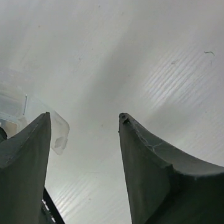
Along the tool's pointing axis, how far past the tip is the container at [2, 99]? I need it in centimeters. About 2.1 cm along the axis.
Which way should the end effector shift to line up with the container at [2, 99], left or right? Hmm, left.
